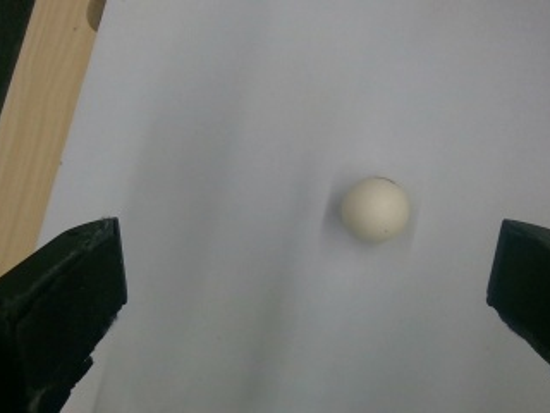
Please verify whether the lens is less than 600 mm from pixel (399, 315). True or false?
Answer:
True
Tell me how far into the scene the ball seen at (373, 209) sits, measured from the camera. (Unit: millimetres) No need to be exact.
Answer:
Approximately 208 mm.
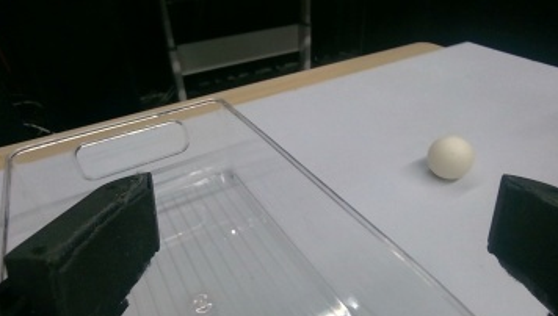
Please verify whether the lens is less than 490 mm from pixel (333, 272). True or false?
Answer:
True
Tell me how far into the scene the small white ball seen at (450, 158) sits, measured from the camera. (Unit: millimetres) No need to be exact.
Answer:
Approximately 290 mm.
